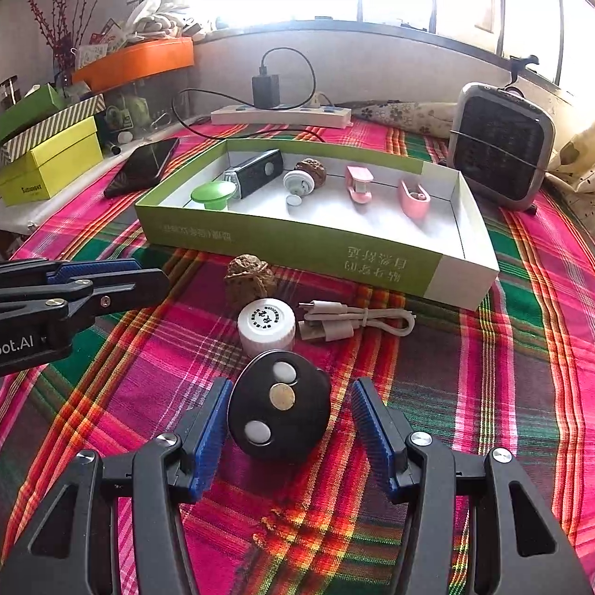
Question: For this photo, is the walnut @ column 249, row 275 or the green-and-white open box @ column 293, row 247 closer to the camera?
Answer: the walnut

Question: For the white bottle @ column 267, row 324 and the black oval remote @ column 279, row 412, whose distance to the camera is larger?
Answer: the white bottle

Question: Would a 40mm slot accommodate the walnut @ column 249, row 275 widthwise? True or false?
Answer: true

